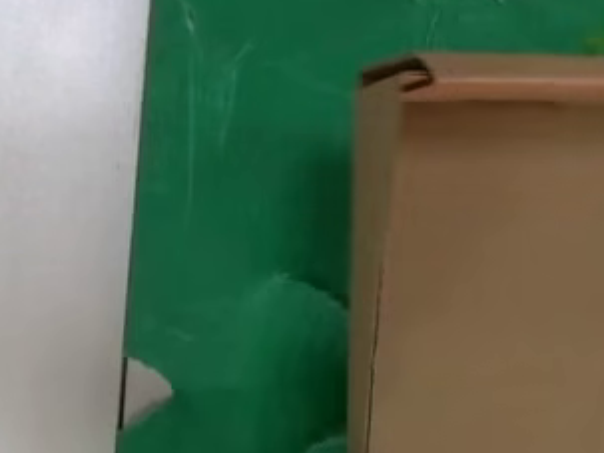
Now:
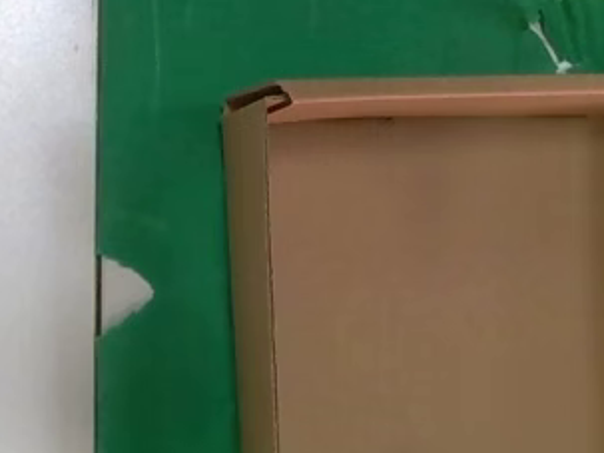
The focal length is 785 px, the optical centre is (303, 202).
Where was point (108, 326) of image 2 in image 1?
[130, 421]
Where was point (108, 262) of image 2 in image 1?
[133, 363]
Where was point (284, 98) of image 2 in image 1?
moved
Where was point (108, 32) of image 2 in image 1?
[146, 153]
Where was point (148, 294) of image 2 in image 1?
[168, 392]
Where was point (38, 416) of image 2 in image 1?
out of view
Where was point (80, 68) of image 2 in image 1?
[119, 185]
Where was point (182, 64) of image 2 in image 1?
[212, 184]
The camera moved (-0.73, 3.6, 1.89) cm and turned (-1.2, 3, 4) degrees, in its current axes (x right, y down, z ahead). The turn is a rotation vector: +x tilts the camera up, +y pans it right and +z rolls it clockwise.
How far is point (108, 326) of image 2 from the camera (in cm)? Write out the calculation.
Match in image 1: (130, 421)
Lens distortion: small
Corrected for the turn = (130, 421) rotated by (1.2, -3, -4) degrees = (103, 419)
Parallax in y = 419 - 326 = 93 px
Pixels from centre = 419 - 202 = 217 px
Depth = (focal length · move down - pixels from centre · move ahead) / parallax = (785 · 3.6 - 217 · 1.89) / 93 = (2826 - 410.13) / 93 = 2415.87 / 93 = 26.0 cm
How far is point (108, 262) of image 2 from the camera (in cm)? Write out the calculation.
Match in image 1: (133, 363)
Lens distortion: small
Corrected for the turn = (133, 363) rotated by (1.2, -3, -4) degrees = (102, 361)
Parallax in y = 361 - 262 = 99 px
Pixels from centre = 361 - 202 = 159 px
Depth = (focal length · move down - pixels from centre · move ahead) / parallax = (785 · 3.6 - 159 · 1.89) / 99 = (2826 - 300.51) / 99 = 2525.49 / 99 = 25.5 cm
